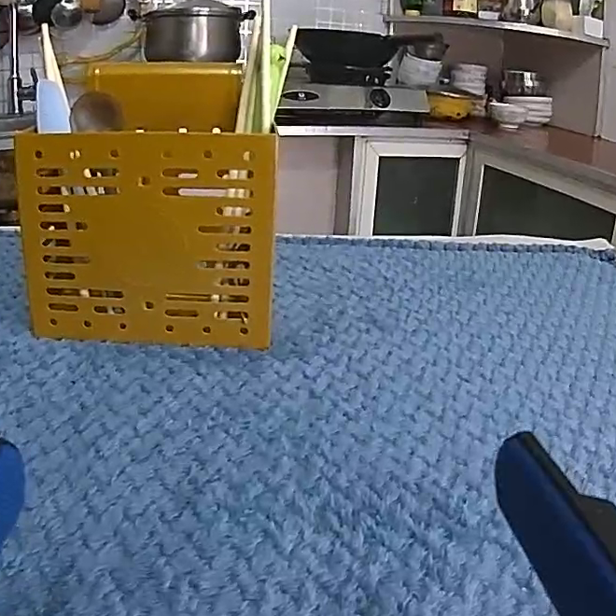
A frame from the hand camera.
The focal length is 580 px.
### Which horizontal direction must the yellow utensil holder at (148, 235) itself travel to be centred in the picture?
Right

### Check this for me: is the yellow utensil holder at (148, 235) narrower than 300 millimetres? Yes or no?
Yes

